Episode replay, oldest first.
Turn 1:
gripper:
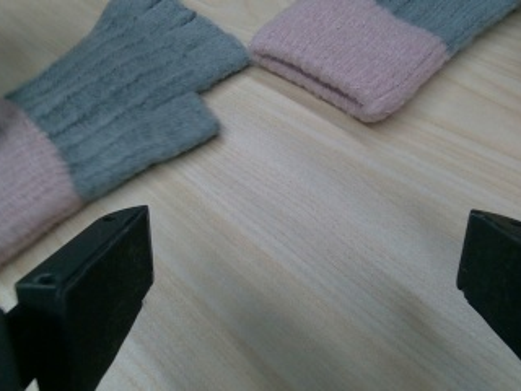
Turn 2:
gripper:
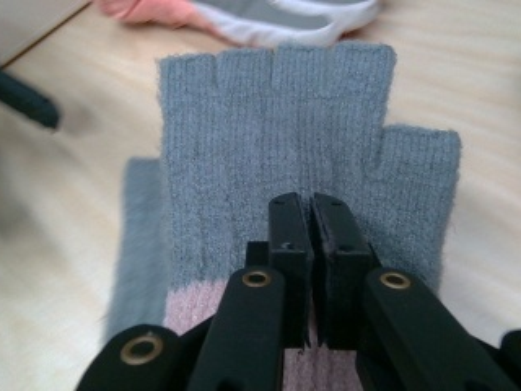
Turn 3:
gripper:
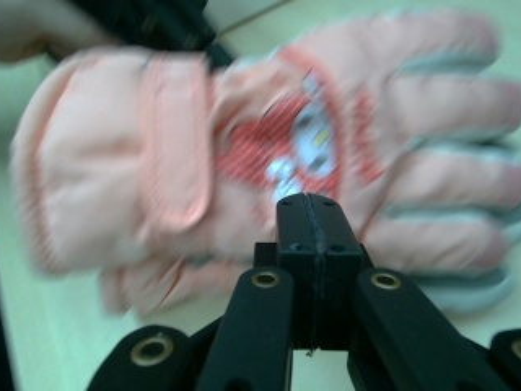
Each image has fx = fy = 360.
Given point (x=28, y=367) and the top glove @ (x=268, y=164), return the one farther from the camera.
point (x=28, y=367)
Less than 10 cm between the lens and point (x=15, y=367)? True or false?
false
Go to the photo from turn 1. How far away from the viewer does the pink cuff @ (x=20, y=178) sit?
15.8 cm
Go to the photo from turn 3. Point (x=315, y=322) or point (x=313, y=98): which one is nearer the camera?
point (x=315, y=322)
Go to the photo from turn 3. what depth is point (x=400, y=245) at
12.3 cm
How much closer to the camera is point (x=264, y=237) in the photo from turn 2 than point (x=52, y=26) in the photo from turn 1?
10.9 cm
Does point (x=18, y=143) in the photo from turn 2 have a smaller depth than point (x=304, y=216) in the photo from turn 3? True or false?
false
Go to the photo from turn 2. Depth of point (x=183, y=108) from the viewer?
13.1 cm
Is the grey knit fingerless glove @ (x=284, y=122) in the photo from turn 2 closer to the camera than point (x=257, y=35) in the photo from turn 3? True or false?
true
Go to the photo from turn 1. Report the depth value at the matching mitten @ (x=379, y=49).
15.6 cm
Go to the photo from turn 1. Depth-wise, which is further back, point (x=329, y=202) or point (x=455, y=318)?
point (x=329, y=202)
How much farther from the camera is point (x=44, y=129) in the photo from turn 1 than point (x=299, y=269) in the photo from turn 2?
9.5 cm
